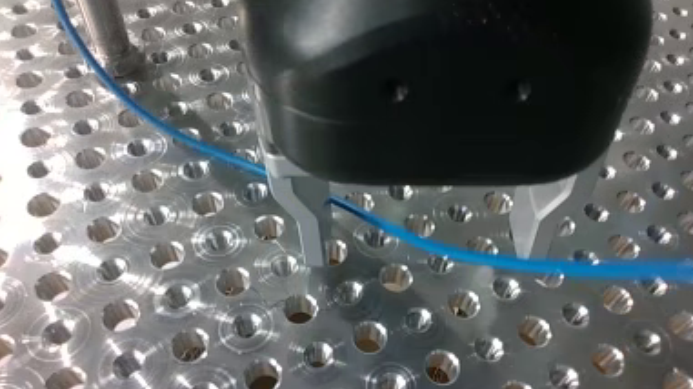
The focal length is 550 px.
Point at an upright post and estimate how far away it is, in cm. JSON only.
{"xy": [106, 24], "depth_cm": 17.7}
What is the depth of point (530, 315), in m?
0.153
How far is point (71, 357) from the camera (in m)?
0.134
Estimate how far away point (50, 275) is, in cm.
14.6
